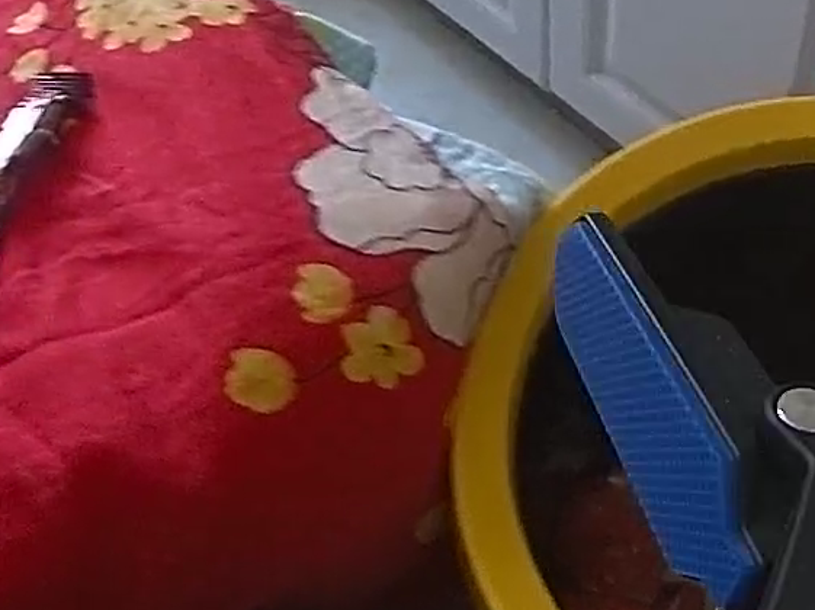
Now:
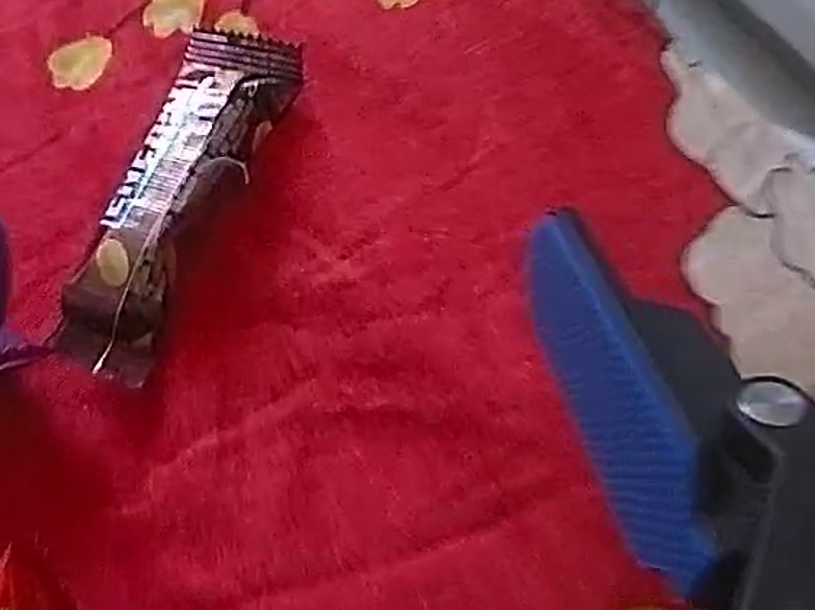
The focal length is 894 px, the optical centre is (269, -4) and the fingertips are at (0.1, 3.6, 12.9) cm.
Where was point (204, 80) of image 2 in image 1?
[36, 98]
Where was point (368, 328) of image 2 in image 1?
[114, 212]
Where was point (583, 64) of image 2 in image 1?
[253, 74]
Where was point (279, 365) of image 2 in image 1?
[66, 237]
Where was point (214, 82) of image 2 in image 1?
[41, 98]
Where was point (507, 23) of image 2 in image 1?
[211, 56]
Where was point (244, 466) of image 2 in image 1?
[40, 284]
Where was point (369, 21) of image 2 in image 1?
[135, 61]
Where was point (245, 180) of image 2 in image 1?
[55, 144]
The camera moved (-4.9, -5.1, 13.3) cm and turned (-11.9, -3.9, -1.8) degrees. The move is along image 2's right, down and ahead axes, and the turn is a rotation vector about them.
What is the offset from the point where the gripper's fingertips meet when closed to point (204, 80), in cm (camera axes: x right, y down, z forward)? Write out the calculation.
Match in image 1: (36, 98)
Lens distortion: small
With the camera's turn undone = (36, 98) rotated by (11.9, 3.9, 1.8) degrees = (100, -95)
Disparity in y = -95 - 80 = -175 px
Pixels from centre = -95 - (-4) = -91 px
Depth = (focal length * move down - pixels from centre * move ahead) / disparity = (894 * (-5.1) - (-91) * 13.3) / (-175) = (-4559.4 - (-1210.3)) / (-175) = -3349.1 / (-175) = 19.1 cm
Right of the camera = (x - centre x) * depth / focal length = (204 - 269) * 19.1 / 894 = -1.4 cm
Down from the camera = (y - centre y) * depth / focal length = (80 - (-4)) * 19.1 / 894 = 1.8 cm
Offset = (right, down, depth) - fingertips = (-1.4, 1.8, 19.1) - (0.1, 3.6, 12.9) = (-1.5, -1.8, 6.2) cm
Would the fingertips close on that exact spot? no
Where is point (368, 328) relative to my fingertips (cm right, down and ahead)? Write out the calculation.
Match in image 1: (114, 212)
Lens distortion: noticeable, but triangulation still works here
With the camera's turn undone = (114, 212) rotated by (11.9, 3.9, 1.8) degrees = (176, 17)
Disparity in y = 17 - 328 = -311 px
Pixels from centre = 17 - (-4) = 21 px
Depth = (focal length * move down - pixels from centre * move ahead) / disparity = (894 * (-5.1) - 21 * 13.3) / (-311) = (-4559.4 - 279.3) / (-311) = -4838.7 / (-311) = 15.6 cm
Right of the camera ≈ 1.8 cm
Down from the camera ≈ 6.1 cm
Offset = (right, down, depth) - fingertips = (1.8, 6.1, 15.6) - (0.1, 3.6, 12.9) = (1.7, 2.5, 2.7) cm
Would the fingertips close on that exact spot? no
